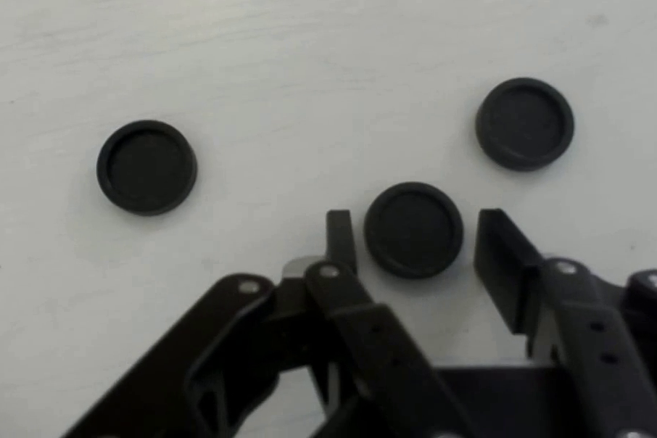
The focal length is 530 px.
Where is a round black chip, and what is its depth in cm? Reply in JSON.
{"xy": [525, 123], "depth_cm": 17.7}
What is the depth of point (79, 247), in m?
0.175
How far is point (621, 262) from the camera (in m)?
0.171
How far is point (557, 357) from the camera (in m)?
0.096
